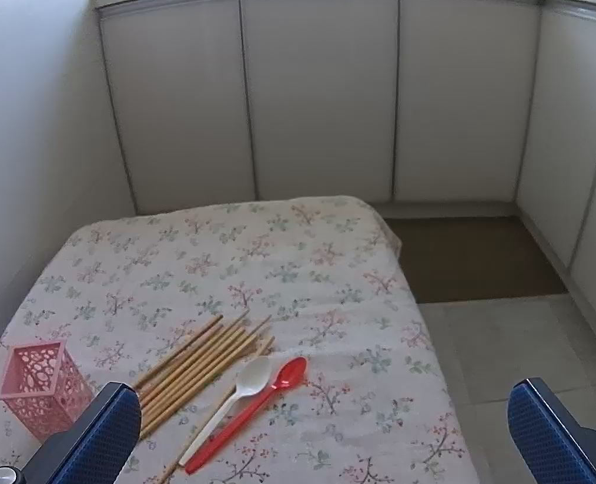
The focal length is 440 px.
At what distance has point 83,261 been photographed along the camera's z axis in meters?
0.701

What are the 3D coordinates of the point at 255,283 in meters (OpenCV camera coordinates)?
(-0.061, 0.060, 0.632)

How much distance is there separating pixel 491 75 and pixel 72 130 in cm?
106.9

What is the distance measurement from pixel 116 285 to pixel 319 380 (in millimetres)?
365

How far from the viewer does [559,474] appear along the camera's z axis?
6.2cm

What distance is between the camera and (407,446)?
1.290 ft

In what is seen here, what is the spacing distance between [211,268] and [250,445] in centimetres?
31.7

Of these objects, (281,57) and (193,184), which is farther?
(193,184)

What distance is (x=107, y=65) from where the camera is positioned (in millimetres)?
1044

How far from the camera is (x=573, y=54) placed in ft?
2.628

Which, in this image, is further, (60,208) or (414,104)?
(414,104)

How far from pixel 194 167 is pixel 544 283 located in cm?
101.6

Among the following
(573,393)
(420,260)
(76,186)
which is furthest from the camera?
(420,260)

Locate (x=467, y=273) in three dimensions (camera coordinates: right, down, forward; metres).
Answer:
(0.445, 0.082, 1.093)

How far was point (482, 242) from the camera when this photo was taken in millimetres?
1195

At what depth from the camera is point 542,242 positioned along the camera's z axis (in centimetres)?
111.2

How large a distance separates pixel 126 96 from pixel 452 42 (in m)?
0.875

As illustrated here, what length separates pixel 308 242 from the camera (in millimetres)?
706

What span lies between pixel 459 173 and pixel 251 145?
59.7 cm

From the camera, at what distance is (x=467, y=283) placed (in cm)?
106.4

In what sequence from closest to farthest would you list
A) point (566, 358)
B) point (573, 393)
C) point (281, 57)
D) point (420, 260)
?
1. point (573, 393)
2. point (566, 358)
3. point (281, 57)
4. point (420, 260)

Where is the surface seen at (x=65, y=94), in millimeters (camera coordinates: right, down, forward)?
(-545, -342, 878)

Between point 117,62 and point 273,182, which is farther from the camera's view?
point 273,182
